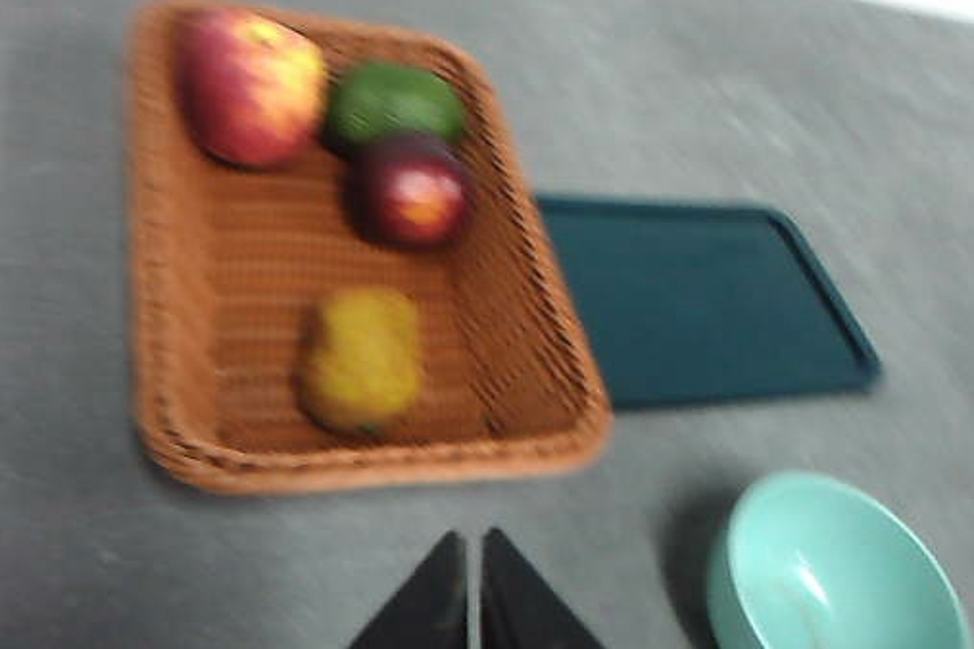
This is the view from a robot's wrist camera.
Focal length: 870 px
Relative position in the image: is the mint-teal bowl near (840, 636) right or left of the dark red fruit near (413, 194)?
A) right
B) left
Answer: A
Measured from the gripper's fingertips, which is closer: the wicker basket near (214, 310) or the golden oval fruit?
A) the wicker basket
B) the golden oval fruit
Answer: B
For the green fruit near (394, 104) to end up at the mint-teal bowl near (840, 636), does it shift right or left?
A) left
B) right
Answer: B
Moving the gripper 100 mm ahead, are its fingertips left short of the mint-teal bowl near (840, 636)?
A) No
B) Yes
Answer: B
